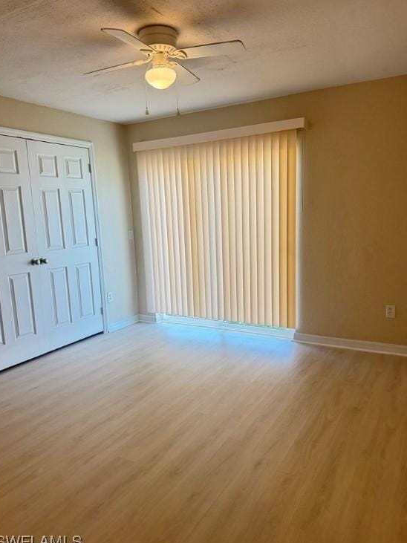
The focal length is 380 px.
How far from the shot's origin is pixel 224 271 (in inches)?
169

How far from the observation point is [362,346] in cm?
372

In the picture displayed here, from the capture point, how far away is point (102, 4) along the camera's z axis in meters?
1.95

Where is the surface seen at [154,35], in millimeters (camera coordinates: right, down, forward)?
(-283, -1355, 2215)

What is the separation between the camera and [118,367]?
358cm

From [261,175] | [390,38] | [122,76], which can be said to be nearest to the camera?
[390,38]

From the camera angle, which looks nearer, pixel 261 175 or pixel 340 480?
pixel 340 480

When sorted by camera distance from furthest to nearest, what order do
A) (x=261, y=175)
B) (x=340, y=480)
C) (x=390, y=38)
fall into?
(x=261, y=175) → (x=390, y=38) → (x=340, y=480)

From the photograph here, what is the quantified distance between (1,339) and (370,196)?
11.9 feet

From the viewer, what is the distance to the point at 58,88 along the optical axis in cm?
328

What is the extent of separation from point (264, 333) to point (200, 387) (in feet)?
4.55

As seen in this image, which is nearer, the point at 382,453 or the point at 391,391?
the point at 382,453

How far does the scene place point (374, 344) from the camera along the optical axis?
366 centimetres

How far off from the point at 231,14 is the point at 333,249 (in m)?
2.30

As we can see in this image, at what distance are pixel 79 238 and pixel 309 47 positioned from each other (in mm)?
2892

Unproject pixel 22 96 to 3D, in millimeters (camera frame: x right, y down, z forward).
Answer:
(-1618, -1568, 3457)

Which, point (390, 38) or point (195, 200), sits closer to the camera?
point (390, 38)

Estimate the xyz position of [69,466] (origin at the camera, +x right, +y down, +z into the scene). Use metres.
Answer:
(-0.76, 1.11, 2.18)

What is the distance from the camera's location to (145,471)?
2.12 metres

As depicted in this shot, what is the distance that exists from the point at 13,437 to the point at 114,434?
65cm

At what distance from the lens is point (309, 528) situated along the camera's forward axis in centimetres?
170

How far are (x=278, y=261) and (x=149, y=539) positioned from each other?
2.81m

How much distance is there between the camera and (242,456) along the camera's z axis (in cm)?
221
